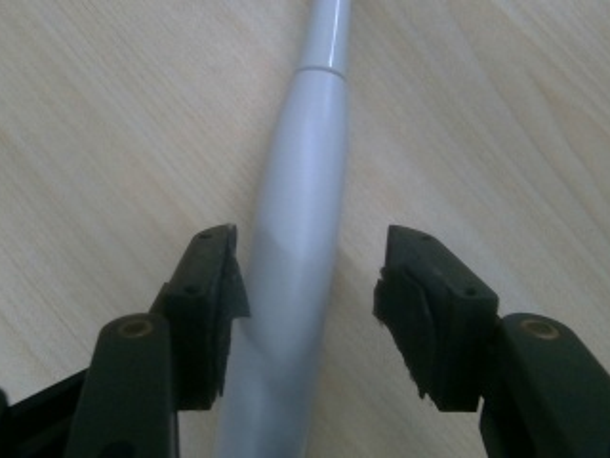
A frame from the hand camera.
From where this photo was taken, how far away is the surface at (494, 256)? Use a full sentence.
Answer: The estimated depth of the surface at (494, 256) from the camera is 141 millimeters.
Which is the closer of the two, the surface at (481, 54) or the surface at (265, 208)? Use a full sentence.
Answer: From the camera's viewpoint, the closer of the surface at (481, 54) and the surface at (265, 208) is the surface at (265, 208).
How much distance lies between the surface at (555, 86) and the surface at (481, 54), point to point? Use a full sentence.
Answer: The 3D distance between the surface at (555, 86) and the surface at (481, 54) comes to 28 millimeters.
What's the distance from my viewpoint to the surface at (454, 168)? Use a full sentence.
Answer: From the viewpoint of this photo, the surface at (454, 168) is 142 millimeters away.
